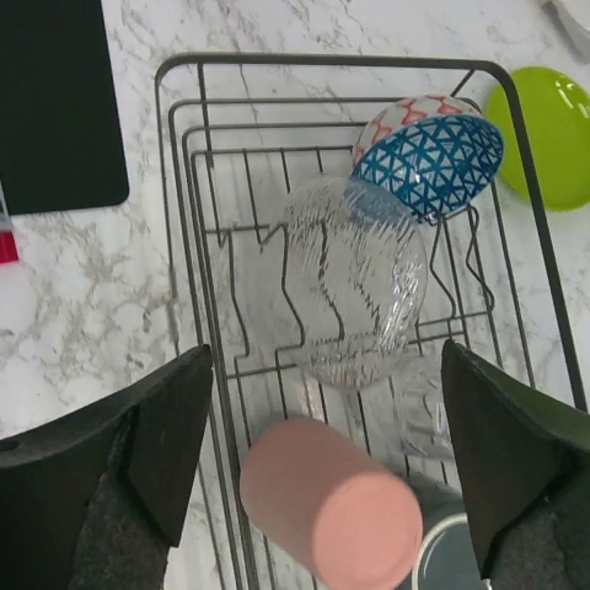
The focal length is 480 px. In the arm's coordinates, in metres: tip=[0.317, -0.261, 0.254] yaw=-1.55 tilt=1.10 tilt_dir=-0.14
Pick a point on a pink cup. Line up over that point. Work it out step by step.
Pink cup: at (322, 500)
Spot straight below the gripper: (240, 377)
Error right in the picture ≈ 0.025 m
Error up in the picture ≈ -0.062 m
Picture right, in the arm's axes = (cos(yaw), sin(yaw)) = (cos(-1.55), sin(-1.55)) = (0.021, -1.000)
Picture up, in the arm's axes = (-sin(yaw), cos(yaw)) = (1.000, 0.021)
Move = error right * picture right + error up * picture up = 0.025 * (0.021, -1.000) + (-0.062) * (1.000, 0.021) = (-0.061, -0.026) m
Target = tip + move = (0.317, -0.261) + (-0.061, -0.026) = (0.256, -0.287) m
Distance to move = sqrt((-0.061)^2 + (-0.026)^2) = 0.066 m
Lined up before moving (within 0.02 m)? 0.066 >= 0.02, so no
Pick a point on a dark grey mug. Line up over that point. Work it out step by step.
Dark grey mug: at (445, 566)
Spot straight below the gripper: (240, 377)
Error right in the picture ≈ 0.115 m
Error up in the picture ≈ -0.114 m
Picture right, in the arm's axes = (cos(yaw), sin(yaw)) = (cos(-1.55), sin(-1.55)) = (0.021, -1.000)
Picture up, in the arm's axes = (-sin(yaw), cos(yaw)) = (1.000, 0.021)
Move = error right * picture right + error up * picture up = 0.115 * (0.021, -1.000) + (-0.114) * (1.000, 0.021) = (-0.112, -0.117) m
Target = tip + move = (0.317, -0.261) + (-0.112, -0.117) = (0.205, -0.378) m
Distance to move = sqrt((-0.112)^2 + (-0.117)^2) = 0.162 m
Lined up before moving (within 0.02 m)? 0.162 >= 0.02, so no
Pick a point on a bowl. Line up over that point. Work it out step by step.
Bowl: at (449, 171)
Spot straight below the gripper: (240, 377)
Error right in the picture ≈ 0.153 m
Error up in the picture ≈ 0.161 m
Picture right, in the arm's axes = (cos(yaw), sin(yaw)) = (cos(-1.55), sin(-1.55)) = (0.021, -1.000)
Picture up, in the arm's axes = (-sin(yaw), cos(yaw)) = (1.000, 0.021)
Move = error right * picture right + error up * picture up = 0.153 * (0.021, -1.000) + 0.161 * (1.000, 0.021) = (0.164, -0.150) m
Target = tip + move = (0.317, -0.261) + (0.164, -0.150) = (0.481, -0.411) m
Distance to move = sqrt(0.164^2 + (-0.150)^2) = 0.222 m
Lined up before moving (within 0.02 m)? 0.222 >= 0.02, so no
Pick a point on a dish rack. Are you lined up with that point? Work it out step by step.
Dish rack: at (252, 123)
Spot straight below the gripper: (240, 377)
Error right in the picture ≈ 0.003 m
Error up in the picture ≈ 0.211 m
Picture right, in the arm's axes = (cos(yaw), sin(yaw)) = (cos(-1.55), sin(-1.55)) = (0.021, -1.000)
Picture up, in the arm's axes = (-sin(yaw), cos(yaw)) = (1.000, 0.021)
Move = error right * picture right + error up * picture up = 0.003 * (0.021, -1.000) + 0.211 * (1.000, 0.021) = (0.211, 0.001) m
Target = tip + move = (0.317, -0.261) + (0.211, 0.001) = (0.528, -0.260) m
Distance to move = sqrt(0.211^2 + 0.001^2) = 0.211 m
Lined up (within 0.02 m)? 0.211 >= 0.02, so no
